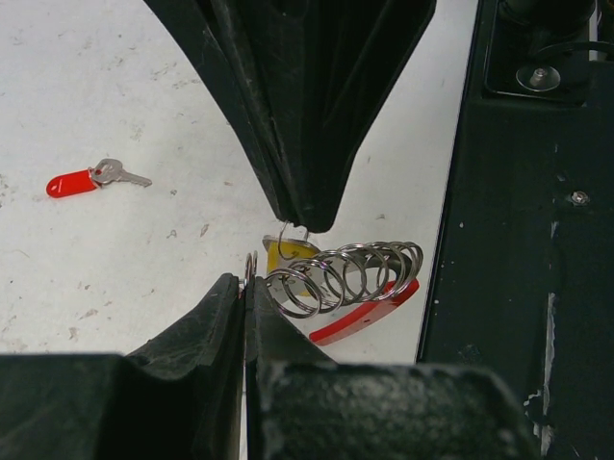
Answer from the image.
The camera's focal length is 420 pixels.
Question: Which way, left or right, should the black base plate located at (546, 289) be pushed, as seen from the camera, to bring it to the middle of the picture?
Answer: Left.

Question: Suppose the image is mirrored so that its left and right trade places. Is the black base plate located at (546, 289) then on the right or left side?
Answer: Left.

